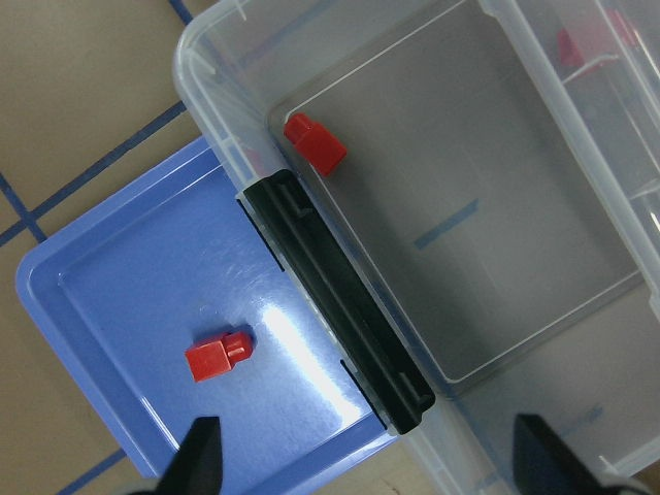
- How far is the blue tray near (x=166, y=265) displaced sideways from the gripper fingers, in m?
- 0.175 m to the left
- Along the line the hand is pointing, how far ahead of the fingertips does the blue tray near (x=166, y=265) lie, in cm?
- about 30.8 cm
